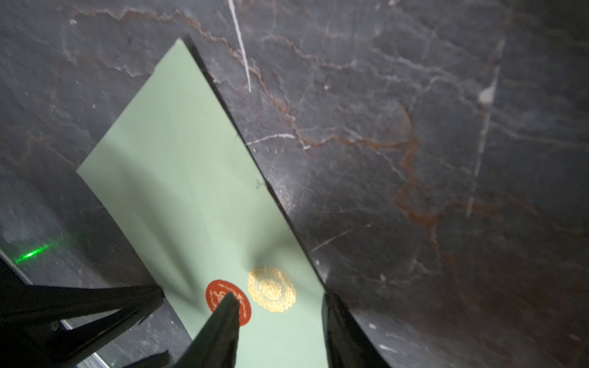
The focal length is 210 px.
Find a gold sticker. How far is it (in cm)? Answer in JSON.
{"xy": [272, 293], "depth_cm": 10.5}
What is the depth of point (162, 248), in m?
0.125
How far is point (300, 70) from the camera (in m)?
0.072
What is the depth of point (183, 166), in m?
0.102
